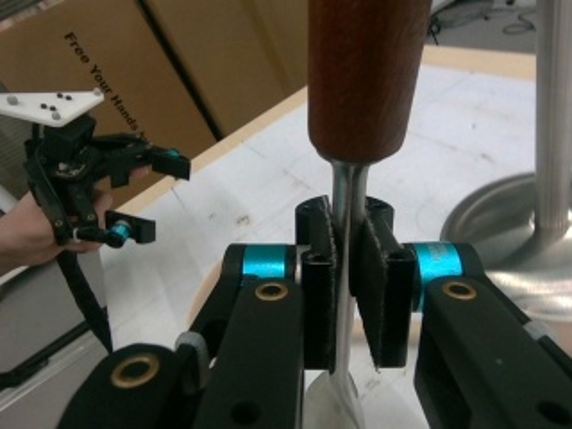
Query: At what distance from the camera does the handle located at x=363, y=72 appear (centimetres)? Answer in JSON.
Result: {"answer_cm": 7}
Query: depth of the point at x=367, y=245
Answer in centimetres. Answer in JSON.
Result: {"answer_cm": 9}
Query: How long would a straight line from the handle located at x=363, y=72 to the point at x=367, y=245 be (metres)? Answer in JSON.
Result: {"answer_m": 0.04}
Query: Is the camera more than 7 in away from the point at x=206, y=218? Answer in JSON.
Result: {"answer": true}
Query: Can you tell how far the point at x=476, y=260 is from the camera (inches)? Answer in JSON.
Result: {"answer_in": 3}
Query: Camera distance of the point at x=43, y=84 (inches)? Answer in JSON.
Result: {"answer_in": 63}
